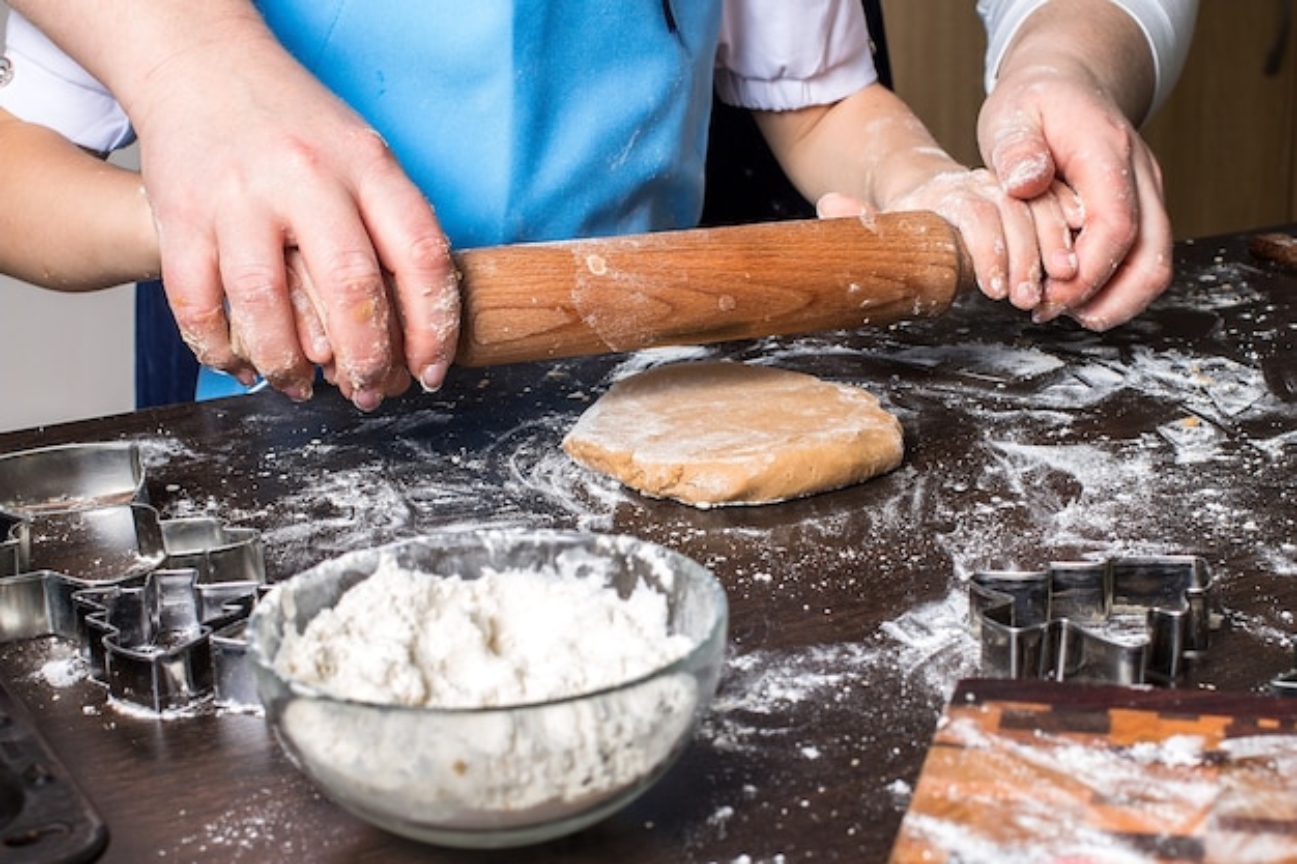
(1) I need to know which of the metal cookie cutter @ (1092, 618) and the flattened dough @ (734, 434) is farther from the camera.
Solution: flattened dough
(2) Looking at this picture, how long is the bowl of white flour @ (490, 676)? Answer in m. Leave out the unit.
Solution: 0.158
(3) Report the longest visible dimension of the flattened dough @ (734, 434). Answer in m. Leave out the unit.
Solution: 0.156
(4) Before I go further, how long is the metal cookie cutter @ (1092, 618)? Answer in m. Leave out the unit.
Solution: 0.093
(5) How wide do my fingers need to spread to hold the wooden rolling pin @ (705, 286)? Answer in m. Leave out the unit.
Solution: 0.052
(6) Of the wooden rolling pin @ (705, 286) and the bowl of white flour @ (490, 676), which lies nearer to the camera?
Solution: bowl of white flour
